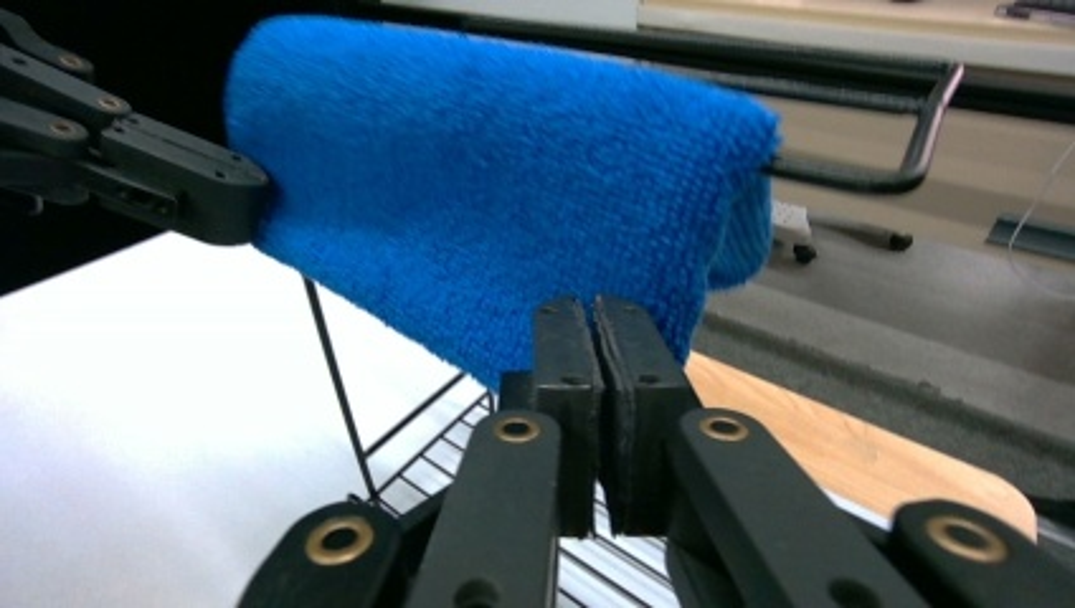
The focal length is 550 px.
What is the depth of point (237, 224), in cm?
16.3
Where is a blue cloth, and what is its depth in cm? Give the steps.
Position in the image: (508, 176)
Opposite edges: (465, 369), (517, 43)
Apparent size = sqrt((517 - 465)^2 + (369 - 43)^2) = 330 px
Real size: about 8.2 cm
Distance = focal length * real size / apparent size = 550 * 8.2 / 330 = 13.7 cm
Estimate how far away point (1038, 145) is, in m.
0.986
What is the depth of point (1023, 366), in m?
1.311
